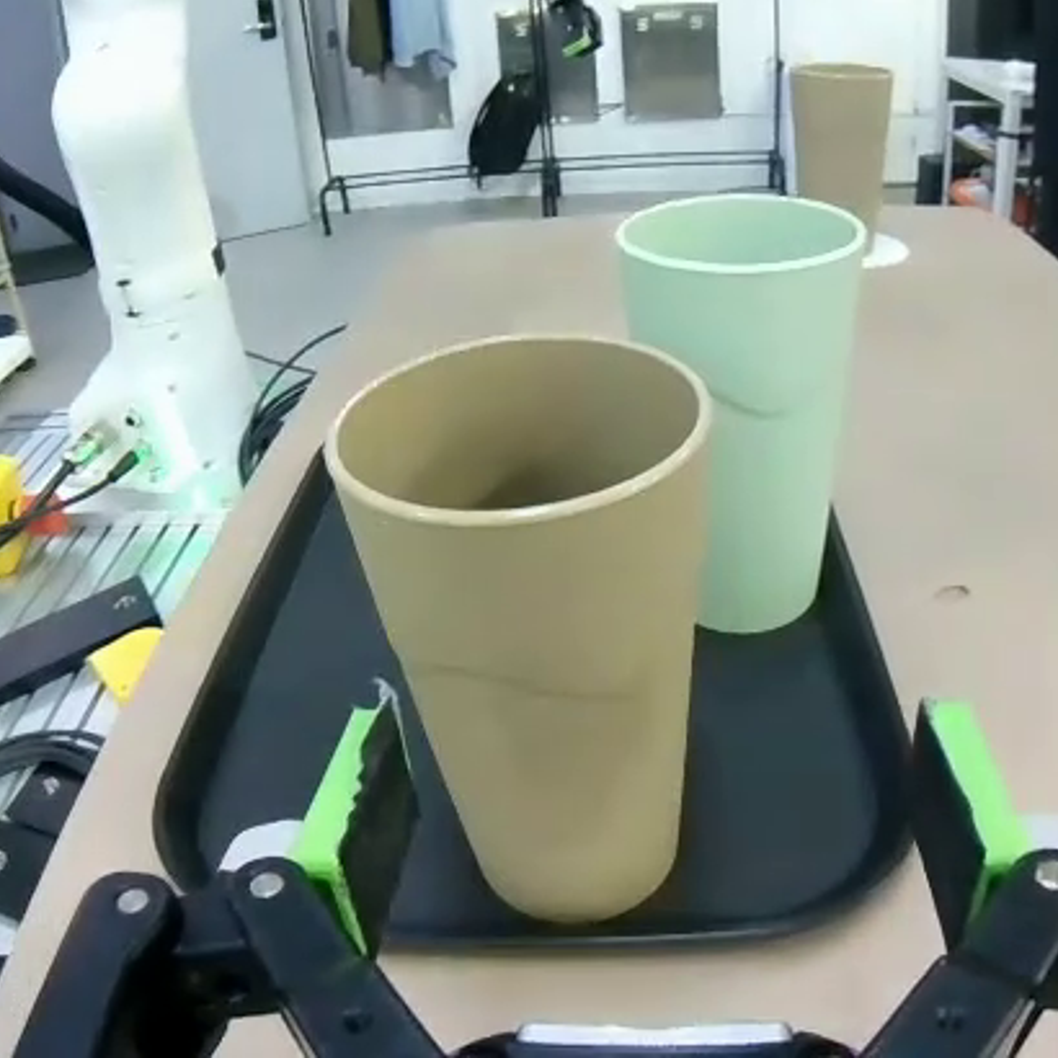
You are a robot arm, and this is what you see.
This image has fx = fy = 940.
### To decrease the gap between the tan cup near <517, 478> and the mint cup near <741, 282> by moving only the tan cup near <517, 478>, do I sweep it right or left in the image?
Right.

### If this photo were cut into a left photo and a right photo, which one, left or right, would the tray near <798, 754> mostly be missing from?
Left.

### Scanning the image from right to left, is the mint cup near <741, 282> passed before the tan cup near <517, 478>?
Yes.

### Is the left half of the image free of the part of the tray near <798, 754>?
Yes.

